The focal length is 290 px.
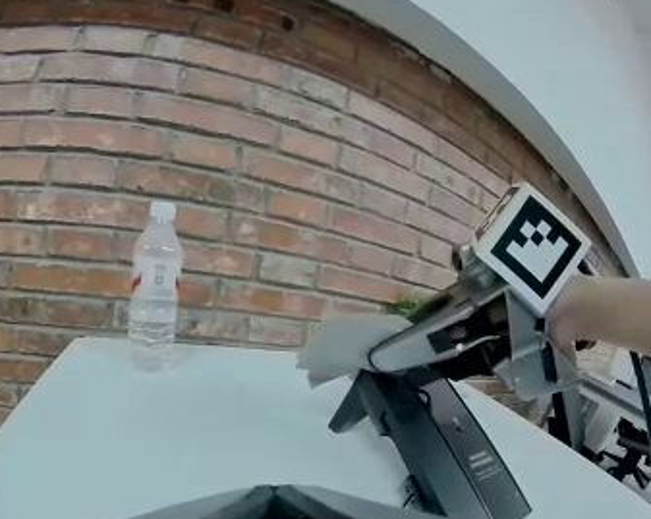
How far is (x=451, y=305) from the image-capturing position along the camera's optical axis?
243 millimetres

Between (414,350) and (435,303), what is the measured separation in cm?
6.1

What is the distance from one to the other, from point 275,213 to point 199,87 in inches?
10.01

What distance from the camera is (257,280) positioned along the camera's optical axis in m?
0.529

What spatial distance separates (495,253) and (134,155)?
0.501 metres

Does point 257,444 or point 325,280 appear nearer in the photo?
point 257,444

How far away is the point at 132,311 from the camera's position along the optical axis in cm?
32.5

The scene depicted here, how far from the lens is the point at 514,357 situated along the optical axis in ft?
0.656

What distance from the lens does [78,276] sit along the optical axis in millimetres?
382

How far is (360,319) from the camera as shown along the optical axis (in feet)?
0.897

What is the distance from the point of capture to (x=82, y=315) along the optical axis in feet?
1.260

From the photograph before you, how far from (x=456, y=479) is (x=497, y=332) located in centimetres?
12.7

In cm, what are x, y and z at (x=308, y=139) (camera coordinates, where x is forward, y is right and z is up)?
(55.7, -2.7, 22.4)

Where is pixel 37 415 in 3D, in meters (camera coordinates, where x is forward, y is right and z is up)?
(0.172, -0.283, -0.137)

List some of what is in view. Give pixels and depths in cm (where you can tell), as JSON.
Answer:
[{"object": "black desk telephone", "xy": [468, 458], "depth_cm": 22.0}, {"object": "folded grey cloth", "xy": [346, 344], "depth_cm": 27.1}, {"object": "clear water bottle", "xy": [153, 288]}]

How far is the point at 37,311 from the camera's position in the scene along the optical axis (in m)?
0.346

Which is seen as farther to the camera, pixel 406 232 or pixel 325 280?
pixel 406 232

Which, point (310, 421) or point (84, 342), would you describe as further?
point (84, 342)
